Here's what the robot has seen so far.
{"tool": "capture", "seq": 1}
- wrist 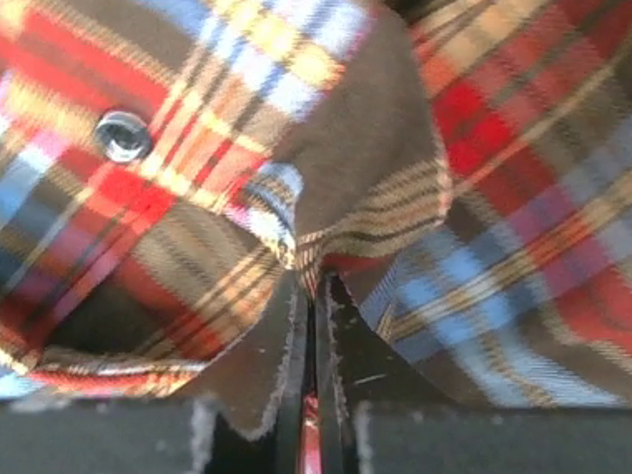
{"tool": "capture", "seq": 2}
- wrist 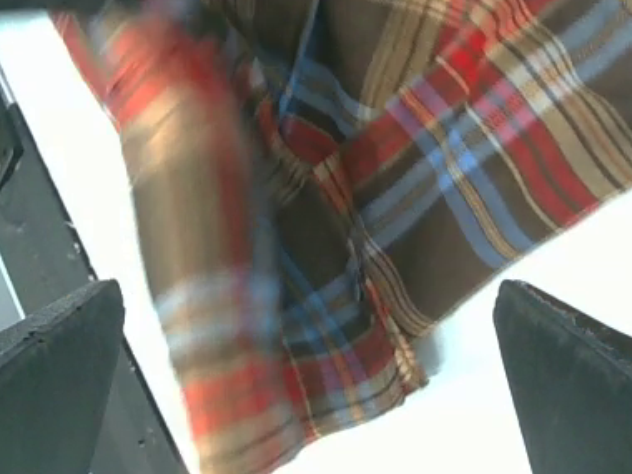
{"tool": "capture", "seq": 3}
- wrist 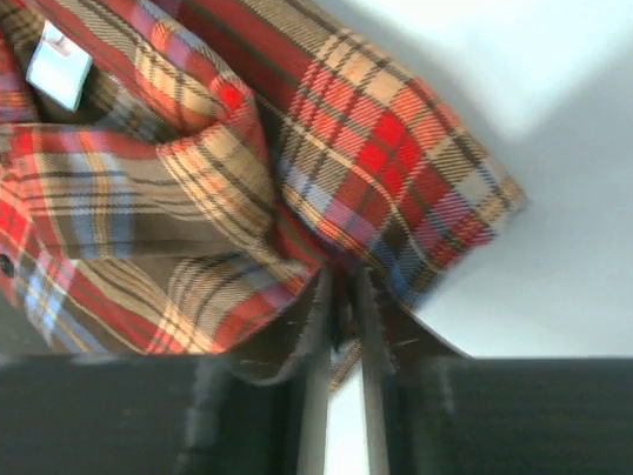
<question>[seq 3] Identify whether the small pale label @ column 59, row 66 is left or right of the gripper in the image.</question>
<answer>Left, that's it.</answer>
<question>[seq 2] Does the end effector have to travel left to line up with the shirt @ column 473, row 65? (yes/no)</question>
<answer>no</answer>
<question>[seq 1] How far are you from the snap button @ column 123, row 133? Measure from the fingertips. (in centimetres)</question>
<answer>Around 5.1 cm, I'd say.</answer>
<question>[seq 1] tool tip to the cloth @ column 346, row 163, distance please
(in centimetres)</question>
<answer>approx 3.0 cm</answer>
